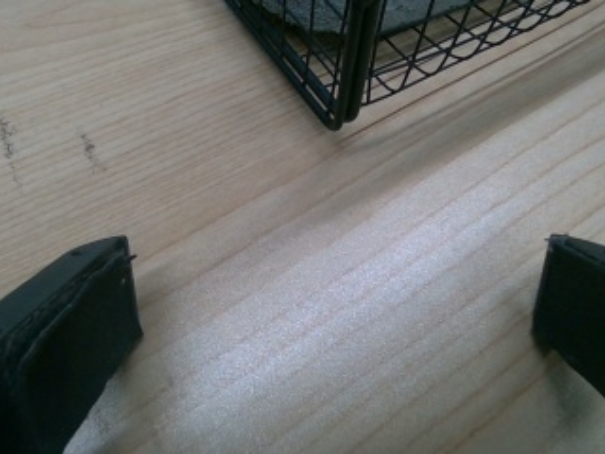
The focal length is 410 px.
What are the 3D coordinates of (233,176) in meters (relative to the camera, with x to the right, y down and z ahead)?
(-0.019, -0.014, 0.115)

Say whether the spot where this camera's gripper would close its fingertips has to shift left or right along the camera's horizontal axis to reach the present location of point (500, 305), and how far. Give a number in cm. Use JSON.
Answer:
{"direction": "right", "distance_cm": 4.1}

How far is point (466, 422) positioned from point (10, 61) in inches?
6.73

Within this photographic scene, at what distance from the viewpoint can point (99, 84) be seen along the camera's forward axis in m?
0.130

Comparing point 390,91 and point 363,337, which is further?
point 390,91

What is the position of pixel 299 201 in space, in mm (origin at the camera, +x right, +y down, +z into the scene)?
(-1, -7, 112)

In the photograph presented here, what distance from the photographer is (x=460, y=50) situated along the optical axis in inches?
5.48

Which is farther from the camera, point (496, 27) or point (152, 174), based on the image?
point (496, 27)

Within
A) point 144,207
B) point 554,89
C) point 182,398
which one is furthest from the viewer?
point 554,89

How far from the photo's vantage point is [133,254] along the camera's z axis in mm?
104

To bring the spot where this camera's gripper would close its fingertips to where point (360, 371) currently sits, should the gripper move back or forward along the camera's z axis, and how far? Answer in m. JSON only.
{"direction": "back", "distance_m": 0.022}

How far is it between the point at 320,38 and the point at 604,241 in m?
0.103

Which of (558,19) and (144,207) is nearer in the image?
(144,207)

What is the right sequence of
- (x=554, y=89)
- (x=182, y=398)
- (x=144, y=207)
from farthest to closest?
(x=554, y=89)
(x=144, y=207)
(x=182, y=398)

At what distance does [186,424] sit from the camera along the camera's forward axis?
87 millimetres

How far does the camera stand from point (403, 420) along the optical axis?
0.288ft

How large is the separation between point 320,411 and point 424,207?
59 mm

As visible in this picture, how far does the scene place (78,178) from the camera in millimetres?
114

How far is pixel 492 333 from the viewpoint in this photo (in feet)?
0.317

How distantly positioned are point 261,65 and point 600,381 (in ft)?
0.396

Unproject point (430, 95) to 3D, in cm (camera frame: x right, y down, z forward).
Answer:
(4.0, -4.1, 13.0)

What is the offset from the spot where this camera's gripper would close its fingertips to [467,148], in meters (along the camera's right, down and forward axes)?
(0.042, -0.030, 0.007)

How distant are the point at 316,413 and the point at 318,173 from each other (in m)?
0.062

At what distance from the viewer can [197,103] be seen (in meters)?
0.127

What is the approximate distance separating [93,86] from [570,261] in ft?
0.452

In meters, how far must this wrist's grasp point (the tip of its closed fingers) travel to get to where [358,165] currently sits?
0.027

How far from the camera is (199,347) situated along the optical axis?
0.094 metres
